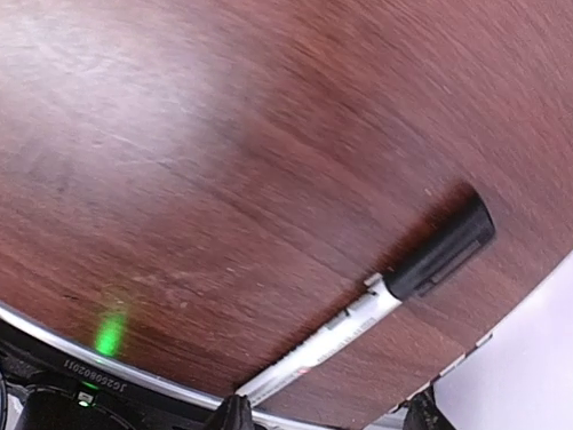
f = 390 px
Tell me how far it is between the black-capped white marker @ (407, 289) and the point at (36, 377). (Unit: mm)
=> Measured point to point, the black-capped white marker @ (407, 289) and the point at (36, 377) are 188 mm apart.
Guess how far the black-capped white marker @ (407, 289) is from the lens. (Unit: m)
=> Seen from the camera, the black-capped white marker @ (407, 289) lies at a depth of 0.118 m.
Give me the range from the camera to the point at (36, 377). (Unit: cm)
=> The point at (36, 377) is at a depth of 16.4 cm.
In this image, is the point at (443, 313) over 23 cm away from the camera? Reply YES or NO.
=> NO
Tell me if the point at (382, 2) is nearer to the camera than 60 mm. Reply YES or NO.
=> NO
